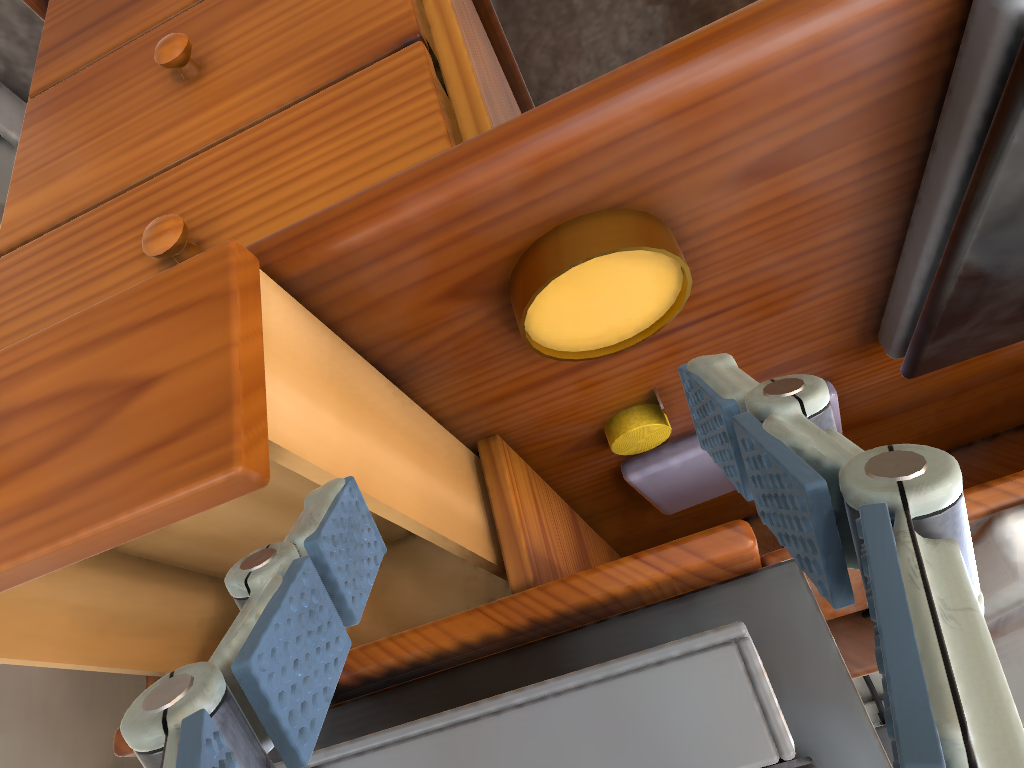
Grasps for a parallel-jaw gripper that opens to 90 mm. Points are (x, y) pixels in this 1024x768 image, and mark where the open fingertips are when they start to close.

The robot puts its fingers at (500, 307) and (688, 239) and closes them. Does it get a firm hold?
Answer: Yes

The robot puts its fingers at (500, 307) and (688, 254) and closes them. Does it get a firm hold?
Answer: Yes

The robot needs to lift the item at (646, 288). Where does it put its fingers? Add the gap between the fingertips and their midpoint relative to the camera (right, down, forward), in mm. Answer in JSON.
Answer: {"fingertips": [[504, 315], [688, 241]], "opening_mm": 90, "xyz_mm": [38, -48, 317]}

